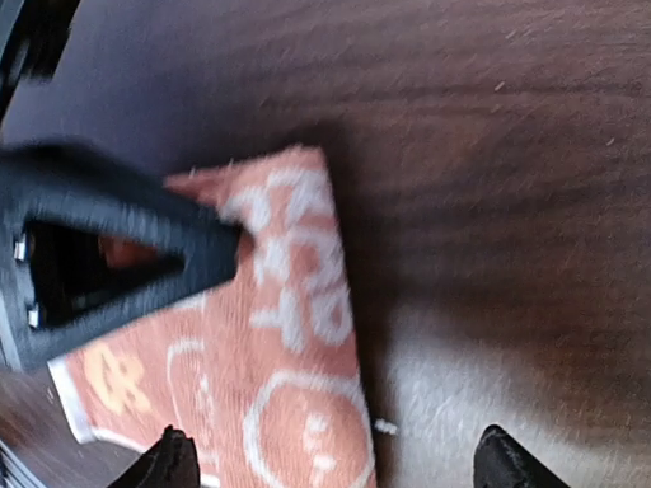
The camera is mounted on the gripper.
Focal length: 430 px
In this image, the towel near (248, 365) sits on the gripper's left.
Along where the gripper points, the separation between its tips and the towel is 39 mm.
